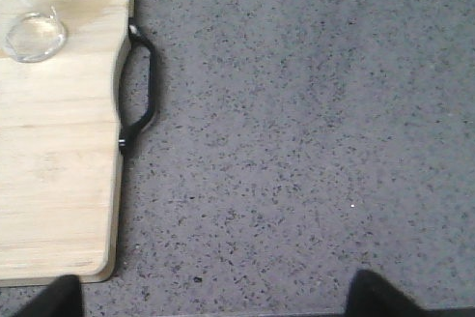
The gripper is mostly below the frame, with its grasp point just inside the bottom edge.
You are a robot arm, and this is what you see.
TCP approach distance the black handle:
0.201m
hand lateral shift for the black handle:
left: 0.058m
